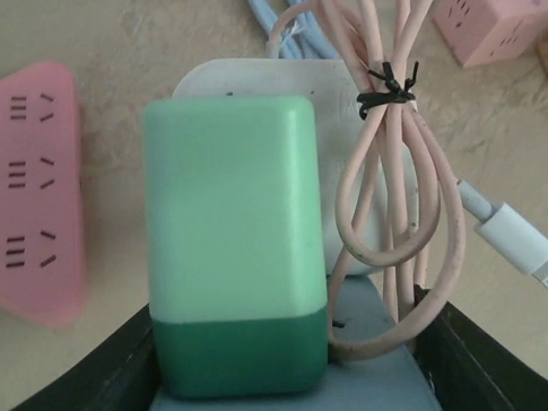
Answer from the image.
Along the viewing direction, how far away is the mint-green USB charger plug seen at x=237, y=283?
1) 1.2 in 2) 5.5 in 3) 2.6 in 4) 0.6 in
3
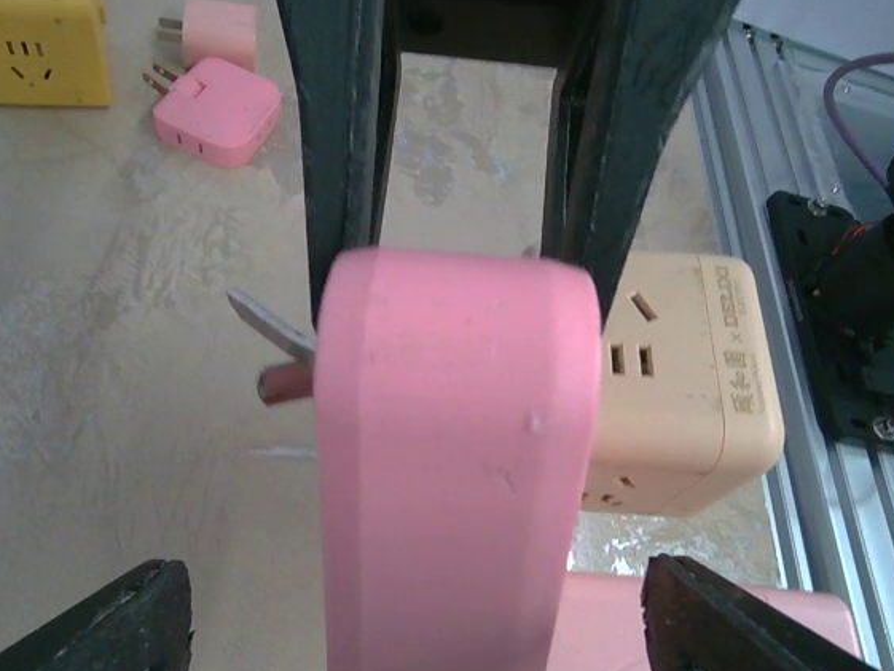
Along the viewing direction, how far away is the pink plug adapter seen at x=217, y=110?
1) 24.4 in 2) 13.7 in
2
